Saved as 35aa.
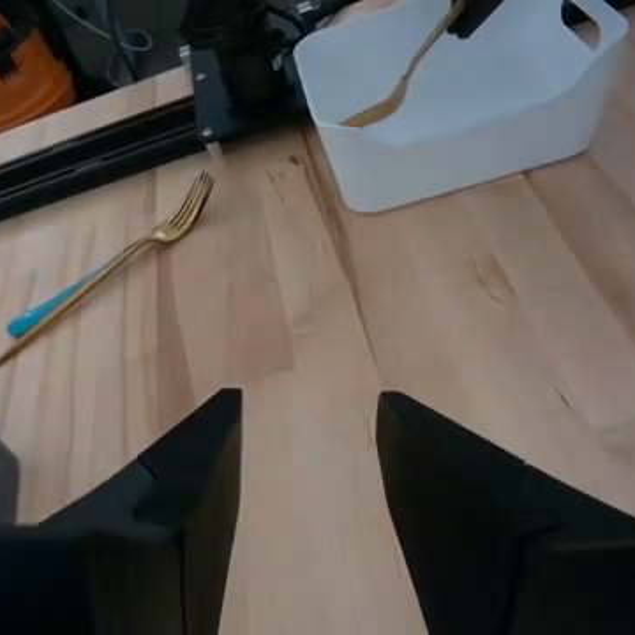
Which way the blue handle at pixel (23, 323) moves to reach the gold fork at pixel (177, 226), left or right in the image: right.
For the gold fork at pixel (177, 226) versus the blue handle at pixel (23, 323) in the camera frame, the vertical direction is up.
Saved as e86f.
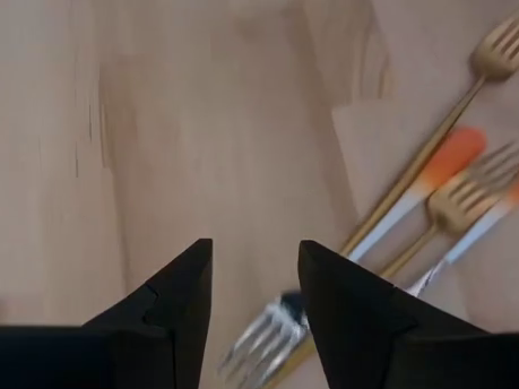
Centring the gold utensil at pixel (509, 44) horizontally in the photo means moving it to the left.
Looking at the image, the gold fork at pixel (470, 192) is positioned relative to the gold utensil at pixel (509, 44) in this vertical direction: down.
